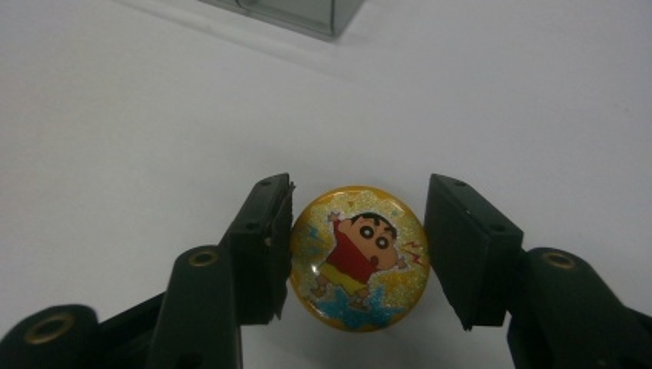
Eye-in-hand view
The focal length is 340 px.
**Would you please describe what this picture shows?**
Two dark gripper jaws are on either side of a round, glittery yellow badge showing a cartoon character in a red top and yellow shorts, above a plain pale surface with part of a clear grey object at the top edge.

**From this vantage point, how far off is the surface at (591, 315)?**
~52 millimetres.

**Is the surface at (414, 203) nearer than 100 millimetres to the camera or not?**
Nope.

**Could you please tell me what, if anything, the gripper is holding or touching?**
The gripper's jaws are on either side of a round yellow badge with a cartoon character on it, and appear to be holding it.

